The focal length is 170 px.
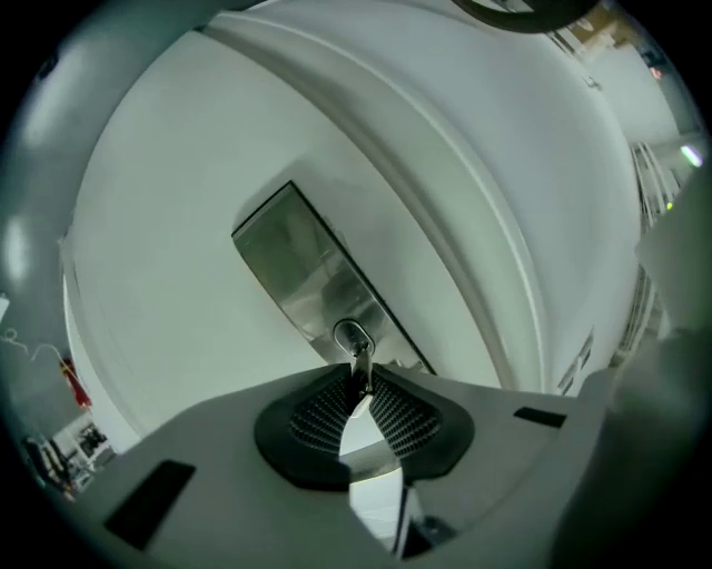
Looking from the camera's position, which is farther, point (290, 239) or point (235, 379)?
point (235, 379)

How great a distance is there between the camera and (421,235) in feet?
0.401

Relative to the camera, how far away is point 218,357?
13.7 centimetres

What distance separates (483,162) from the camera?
140 mm

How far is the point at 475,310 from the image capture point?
14.9 centimetres

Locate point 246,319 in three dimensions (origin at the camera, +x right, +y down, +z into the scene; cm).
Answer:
(-9.9, 3.3, 13.2)

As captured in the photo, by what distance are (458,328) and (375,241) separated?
10.7 centimetres

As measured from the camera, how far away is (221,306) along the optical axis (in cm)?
12.9

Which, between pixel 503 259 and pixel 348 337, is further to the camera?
pixel 503 259

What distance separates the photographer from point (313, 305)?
0.391 feet

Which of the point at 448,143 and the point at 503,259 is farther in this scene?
the point at 503,259

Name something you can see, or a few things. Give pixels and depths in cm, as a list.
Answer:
- lock cylinder [353,332]: 12.2 cm
- steel lock plate [290,261]: 11.4 cm

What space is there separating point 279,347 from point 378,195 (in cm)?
15.1

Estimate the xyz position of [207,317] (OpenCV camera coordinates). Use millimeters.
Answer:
(-147, 34, 130)

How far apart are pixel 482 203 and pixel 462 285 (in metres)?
0.089

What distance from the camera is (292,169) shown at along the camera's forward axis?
11.1 cm

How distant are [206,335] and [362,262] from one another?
0.565ft

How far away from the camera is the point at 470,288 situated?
5.88 inches
